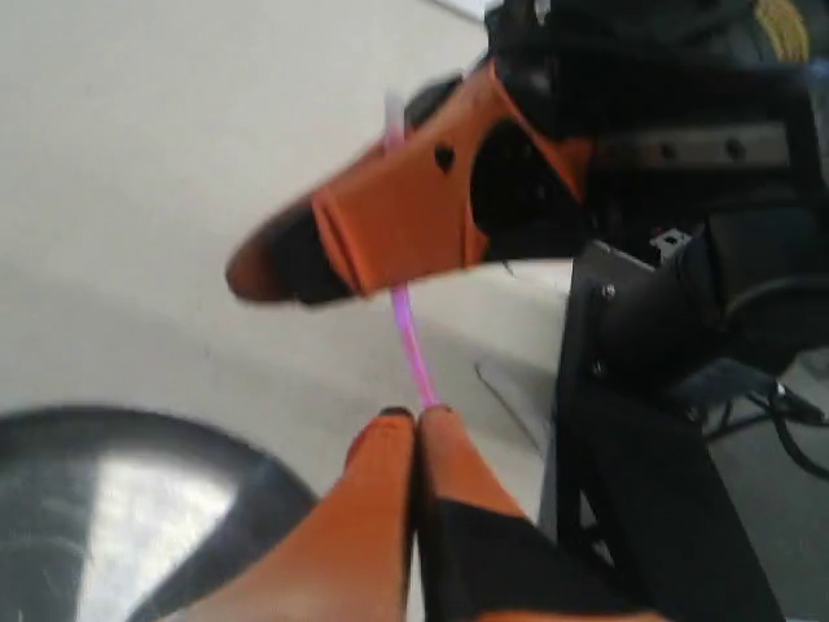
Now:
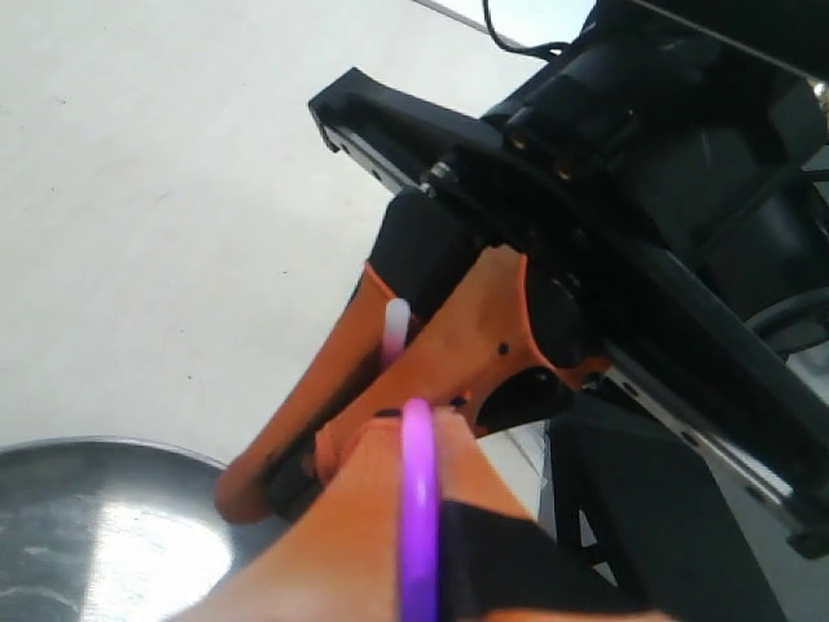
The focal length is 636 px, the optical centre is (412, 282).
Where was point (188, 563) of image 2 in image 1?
[198, 521]
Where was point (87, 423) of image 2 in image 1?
[102, 383]
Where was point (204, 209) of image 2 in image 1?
[218, 179]
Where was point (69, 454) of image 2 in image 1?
[84, 411]
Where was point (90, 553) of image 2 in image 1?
[102, 508]
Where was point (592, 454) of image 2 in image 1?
[594, 433]
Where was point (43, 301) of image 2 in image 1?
[60, 263]
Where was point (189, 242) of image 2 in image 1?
[204, 212]
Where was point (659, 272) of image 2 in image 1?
moved
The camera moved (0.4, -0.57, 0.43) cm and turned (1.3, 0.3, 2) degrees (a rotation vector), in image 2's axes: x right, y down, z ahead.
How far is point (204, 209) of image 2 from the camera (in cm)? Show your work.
Match in image 1: (218, 179)
Lens distortion: small
Without the rotation = (218, 179) rotated by (-1.3, -0.3, -2) degrees = (212, 200)
Parallax in y = 200 - 209 = -9 px, too small to triangulate
Depth ≈ 41.1 cm
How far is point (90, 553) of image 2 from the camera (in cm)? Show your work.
Match in image 1: (102, 508)
Lens distortion: small
Without the rotation = (102, 508) rotated by (-1.3, -0.3, -2) degrees = (104, 536)
Parallax in y = 536 - 553 = -17 px
Pixels from centre = 536 - 282 = 254 px
Depth = (focal length * move down - pixels from centre * move ahead) / parallax = (636 * (-0.57) - 254 * 0.43) / (-17) = (-362.52 - 109.22) / (-17) = -471.74 / (-17) = 27.7 cm
